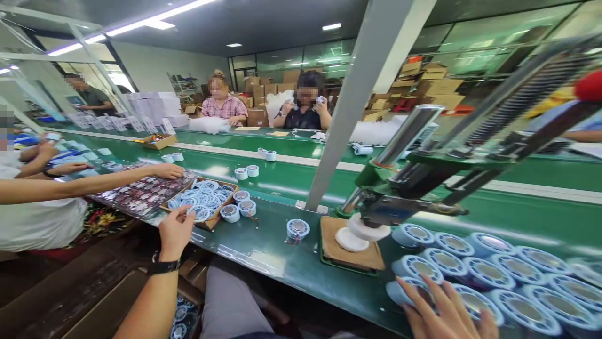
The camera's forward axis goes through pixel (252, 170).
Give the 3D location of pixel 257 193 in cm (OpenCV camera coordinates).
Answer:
(2.0, 12.0, 58.7)

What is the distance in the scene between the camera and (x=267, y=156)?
0.792m

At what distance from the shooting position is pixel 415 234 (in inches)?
14.11

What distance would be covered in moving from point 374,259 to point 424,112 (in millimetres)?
392

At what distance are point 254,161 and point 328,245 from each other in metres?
0.634

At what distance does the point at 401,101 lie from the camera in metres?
3.431

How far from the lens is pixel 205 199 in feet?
1.592

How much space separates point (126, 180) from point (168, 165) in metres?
0.163

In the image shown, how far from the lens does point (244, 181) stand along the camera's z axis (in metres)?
0.724

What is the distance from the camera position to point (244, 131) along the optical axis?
132.7 cm

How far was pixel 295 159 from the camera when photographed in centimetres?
82.7

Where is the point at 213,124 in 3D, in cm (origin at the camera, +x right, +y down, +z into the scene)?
(-35.5, -54.6, 133.9)

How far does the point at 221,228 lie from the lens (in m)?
0.481

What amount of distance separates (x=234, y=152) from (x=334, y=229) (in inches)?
26.89

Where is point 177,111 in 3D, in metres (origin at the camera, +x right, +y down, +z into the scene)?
(-0.827, -0.860, 1.619)

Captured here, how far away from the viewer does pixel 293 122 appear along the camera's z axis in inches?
49.20

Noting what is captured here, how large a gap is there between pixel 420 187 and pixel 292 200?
0.378 metres
